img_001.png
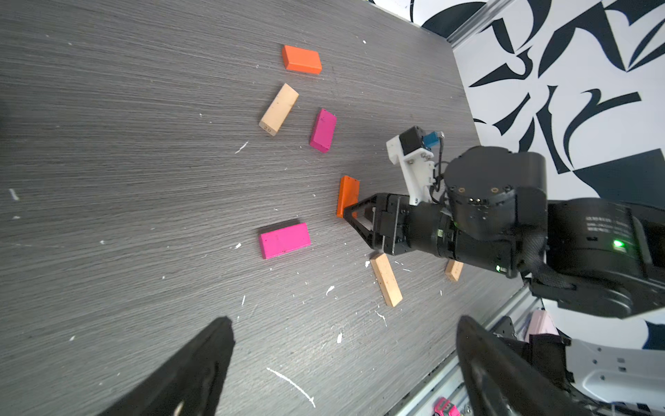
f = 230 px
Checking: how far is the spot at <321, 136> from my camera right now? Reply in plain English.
In camera coordinates, the spot at <321, 136> has a depth of 0.355 metres.
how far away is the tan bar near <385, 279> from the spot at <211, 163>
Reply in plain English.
distance from the spot at <211, 163> to the tan bar near <385, 279> is roughly 0.286 metres
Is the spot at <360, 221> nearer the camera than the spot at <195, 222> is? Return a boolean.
false
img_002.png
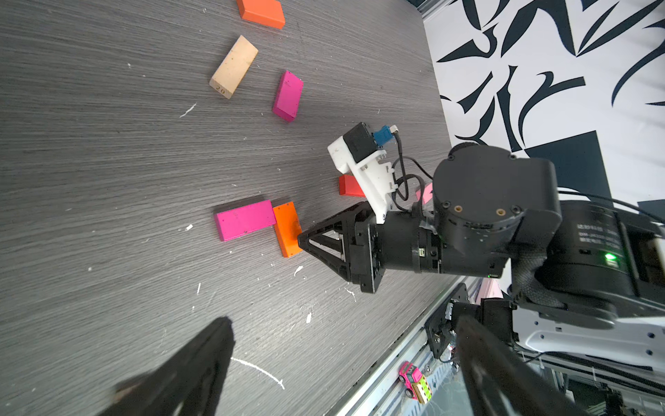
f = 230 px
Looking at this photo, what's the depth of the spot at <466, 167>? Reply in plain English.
The camera sees the spot at <466, 167> at a depth of 0.151 metres.
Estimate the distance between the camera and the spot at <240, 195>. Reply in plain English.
The spot at <240, 195> sits 0.269 metres from the camera.
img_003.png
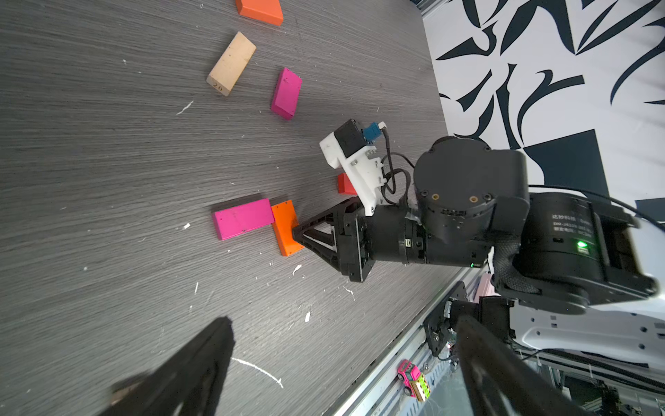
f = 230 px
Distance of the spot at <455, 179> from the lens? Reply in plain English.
Along the camera's viewing axis, the spot at <455, 179> is 0.151 metres out.
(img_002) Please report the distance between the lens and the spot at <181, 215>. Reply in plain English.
The distance between the lens and the spot at <181, 215> is 0.230 metres.
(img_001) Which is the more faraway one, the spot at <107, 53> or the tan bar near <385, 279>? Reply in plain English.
Looking at the spot at <107, 53> and the tan bar near <385, 279>, the one further back is the tan bar near <385, 279>.
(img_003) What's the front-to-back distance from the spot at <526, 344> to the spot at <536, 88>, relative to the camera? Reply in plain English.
The range offset of the spot at <536, 88> beyond the spot at <526, 344> is 0.207 metres.
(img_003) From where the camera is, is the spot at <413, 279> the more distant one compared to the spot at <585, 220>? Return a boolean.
true
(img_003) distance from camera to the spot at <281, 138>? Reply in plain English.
From where the picture was taken, the spot at <281, 138> is about 0.317 metres away.
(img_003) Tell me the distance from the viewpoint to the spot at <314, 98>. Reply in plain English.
Seen from the camera, the spot at <314, 98> lies at a depth of 0.367 metres.
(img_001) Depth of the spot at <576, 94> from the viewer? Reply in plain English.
The camera is separated from the spot at <576, 94> by 0.565 metres.
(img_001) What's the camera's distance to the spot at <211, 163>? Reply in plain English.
The spot at <211, 163> is at a depth of 0.276 metres.
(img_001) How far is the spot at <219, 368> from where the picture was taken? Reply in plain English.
The spot at <219, 368> is at a depth of 0.089 metres.
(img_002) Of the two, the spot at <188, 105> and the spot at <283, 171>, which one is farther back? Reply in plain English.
Of the spot at <188, 105> and the spot at <283, 171>, the one sitting further away is the spot at <283, 171>.
